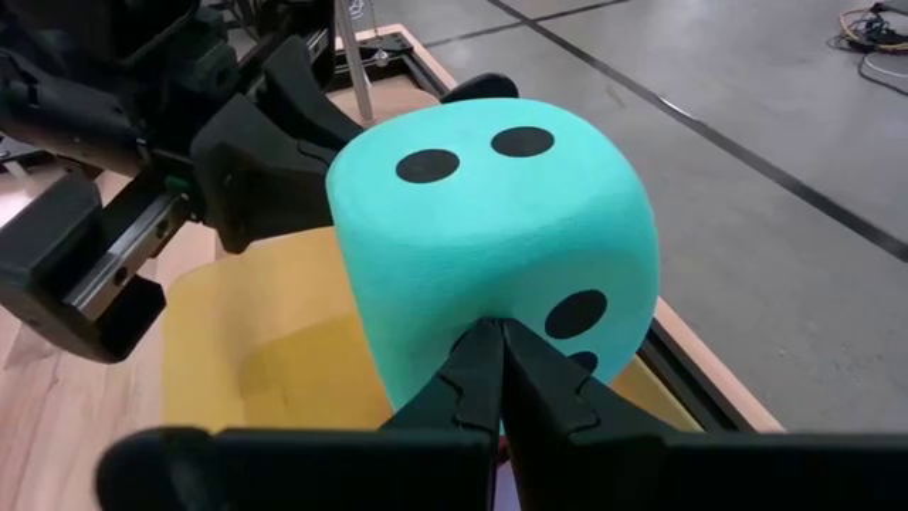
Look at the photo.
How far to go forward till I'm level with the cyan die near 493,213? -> 0.006 meters
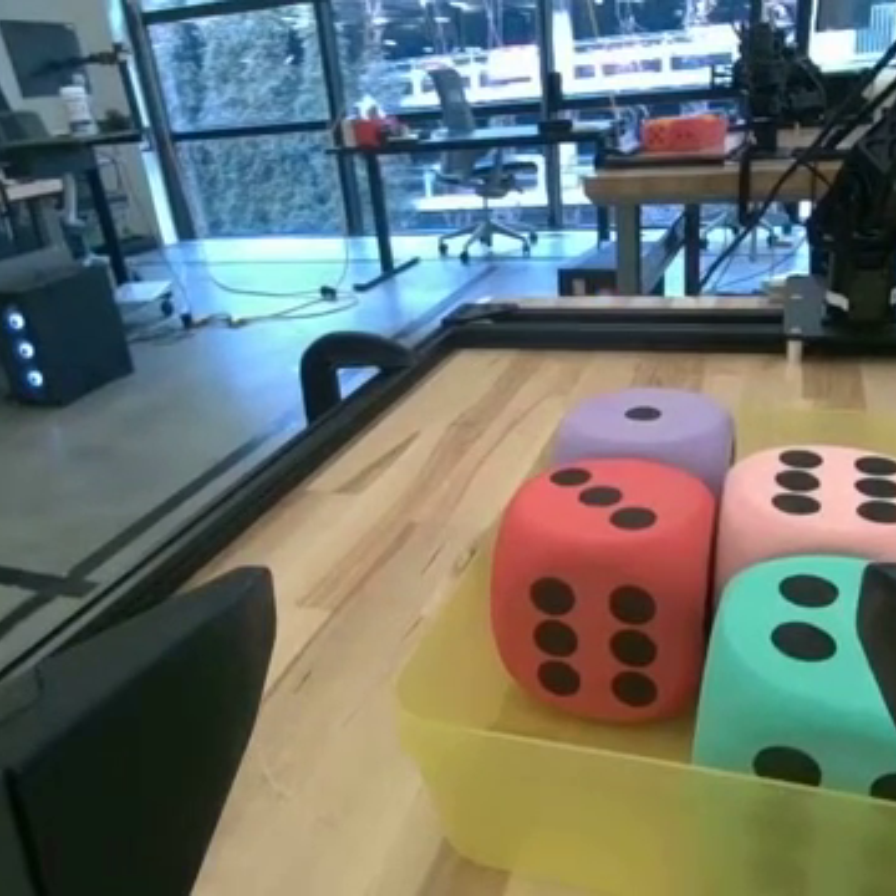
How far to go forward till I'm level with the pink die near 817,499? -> 0.178 meters
